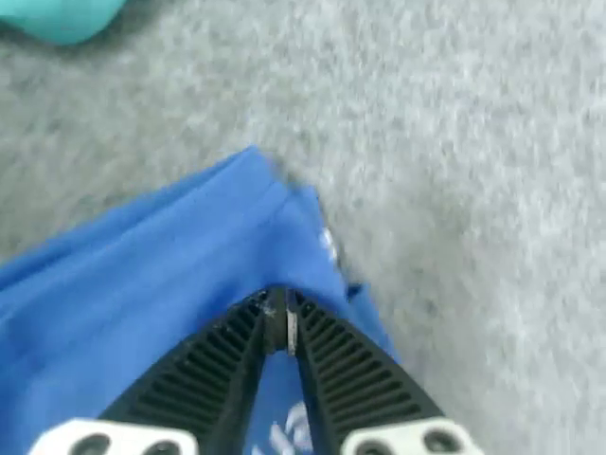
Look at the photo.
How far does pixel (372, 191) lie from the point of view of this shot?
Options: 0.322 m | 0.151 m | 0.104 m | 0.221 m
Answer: 0.151 m
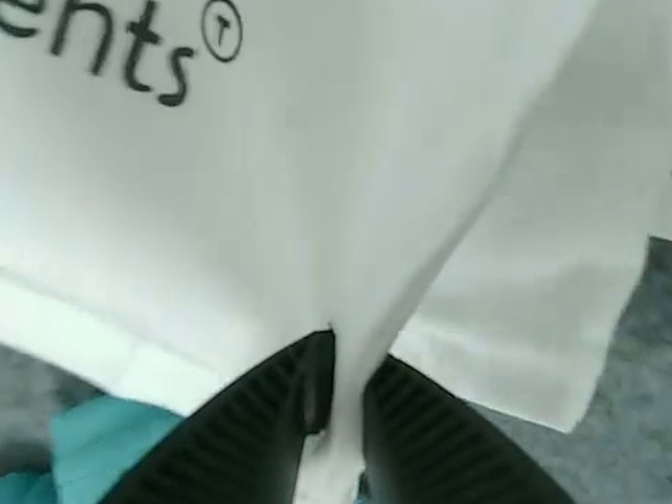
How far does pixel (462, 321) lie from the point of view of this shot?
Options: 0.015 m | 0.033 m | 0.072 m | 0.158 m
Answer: 0.158 m
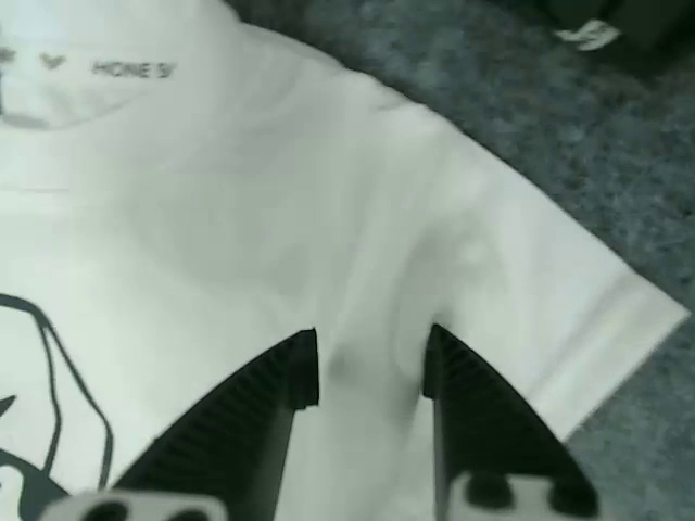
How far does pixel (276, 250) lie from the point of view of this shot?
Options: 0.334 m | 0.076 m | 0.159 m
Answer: 0.159 m
